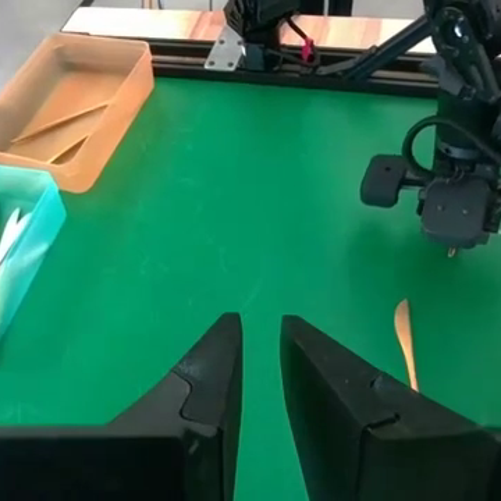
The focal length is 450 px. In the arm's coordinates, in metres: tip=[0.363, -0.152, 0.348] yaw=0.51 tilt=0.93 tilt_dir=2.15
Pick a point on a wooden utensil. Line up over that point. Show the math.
Wooden utensil: pixel (402, 311)
Going straight down, the gripper lands at: (267, 487)
Error right in the picture ≈ 0.149 m
Error up in the picture ≈ 0.162 m
Picture right, in the arm's axes = (cos(yaw), sin(yaw)) = (cos(0.51), sin(0.51)) = (0.873, 0.488)
Picture up, in the arm's axes = (-sin(yaw), cos(yaw)) = (-0.488, 0.873)
Move = error right × picture right + error up × picture up = 0.149 × (0.873, 0.488) + 0.162 × (-0.488, 0.873) = (0.051, 0.214) m
New position = tip + move = (0.363, -0.152) + (0.051, 0.214) = (0.414, 0.062) m
Length of the move = √(0.051² + 0.214²) = 0.220 m
Lined up before the move (within 0.02 m)? 0.220 ≥ 0.02, so no
